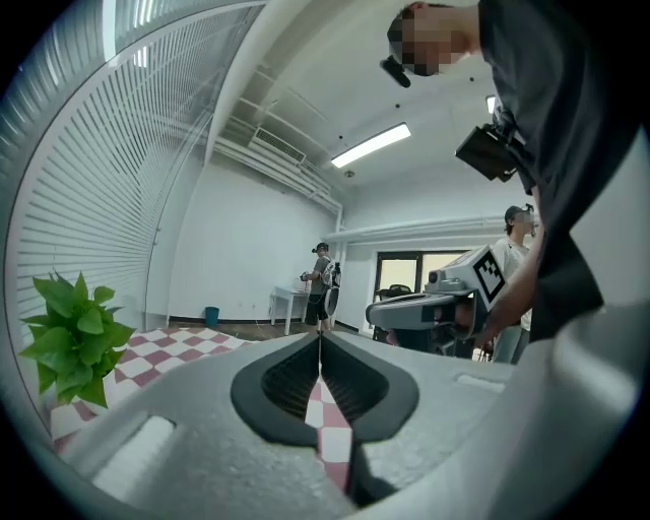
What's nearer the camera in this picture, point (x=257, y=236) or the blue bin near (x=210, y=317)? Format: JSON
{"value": "blue bin near (x=210, y=317)"}
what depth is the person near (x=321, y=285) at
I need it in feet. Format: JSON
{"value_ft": 7.2}
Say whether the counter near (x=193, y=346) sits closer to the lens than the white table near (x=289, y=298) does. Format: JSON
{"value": true}
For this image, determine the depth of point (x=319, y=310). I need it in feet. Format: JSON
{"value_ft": 7.1}
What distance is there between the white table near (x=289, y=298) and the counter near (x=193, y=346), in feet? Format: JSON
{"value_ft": 6.6}
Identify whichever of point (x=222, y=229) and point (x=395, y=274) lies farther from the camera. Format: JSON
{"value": "point (x=395, y=274)"}
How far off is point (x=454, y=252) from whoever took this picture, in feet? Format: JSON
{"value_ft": 7.3}
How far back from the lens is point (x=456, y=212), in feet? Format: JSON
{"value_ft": 6.8}
